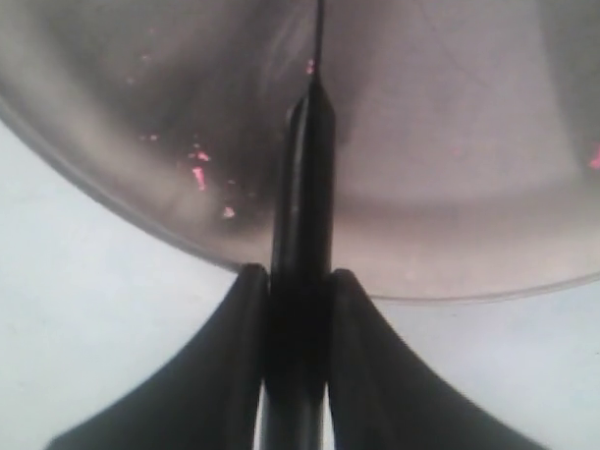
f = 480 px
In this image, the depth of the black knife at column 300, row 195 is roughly 11.4 centimetres.
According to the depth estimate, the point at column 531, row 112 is 12.5 centimetres from the camera.
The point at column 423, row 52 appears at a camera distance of 11.7 centimetres.
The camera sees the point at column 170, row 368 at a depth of 7.7 centimetres.
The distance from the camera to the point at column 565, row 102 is 12.4 centimetres.
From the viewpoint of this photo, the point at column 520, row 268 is 14.5 centimetres away.
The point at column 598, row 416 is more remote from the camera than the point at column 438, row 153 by 5.2 centimetres.
